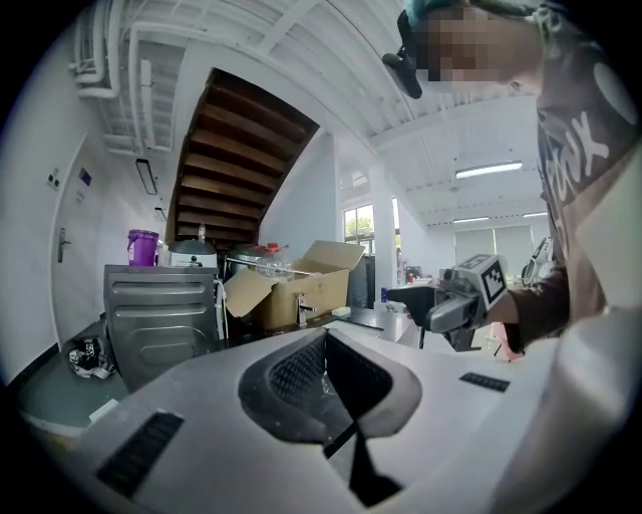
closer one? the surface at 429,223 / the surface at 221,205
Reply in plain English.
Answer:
Going with the surface at 221,205.
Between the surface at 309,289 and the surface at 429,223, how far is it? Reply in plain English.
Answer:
Approximately 19.9 feet.
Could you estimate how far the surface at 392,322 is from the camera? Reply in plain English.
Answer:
Approximately 2.5 feet.
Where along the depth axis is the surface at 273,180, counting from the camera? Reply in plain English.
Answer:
Looks like 6.3 feet.
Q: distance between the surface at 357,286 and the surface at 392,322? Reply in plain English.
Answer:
Looks like 3.1 feet.
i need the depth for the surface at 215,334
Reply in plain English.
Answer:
The surface at 215,334 sits about 1.9 feet away.
